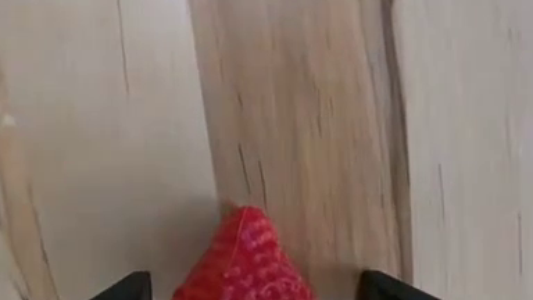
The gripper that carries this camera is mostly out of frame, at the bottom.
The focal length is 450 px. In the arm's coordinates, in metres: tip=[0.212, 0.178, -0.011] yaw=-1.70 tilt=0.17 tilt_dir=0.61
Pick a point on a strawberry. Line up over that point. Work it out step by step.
Strawberry: pixel (243, 299)
Going straight down, the gripper lands at: (256, 290)
Error right in the picture ≈ -0.003 m
Error up in the picture ≈ 0.007 m (as if seen from straight overhead; perspective puts the point's pixel below the landing spot)
Picture right, in the arm's axes = (cos(yaw), sin(yaw)) = (cos(-1.70), sin(-1.70)) = (-0.129, -0.992)
Picture up, in the arm's axes = (-sin(yaw), cos(yaw)) = (0.992, -0.129)
Move = error right × picture right + error up × picture up = -0.003 × (-0.129, -0.992) + 0.007 × (0.992, -0.129) = (0.007, 0.002) m
Goal = tip + move = (0.212, 0.178) + (0.007, 0.002) = (0.219, 0.180) m
Distance to move = √(0.007² + 0.002²) = 0.007 m
Already lined up (within 0.02 m)? 0.007 < 0.02, so yes
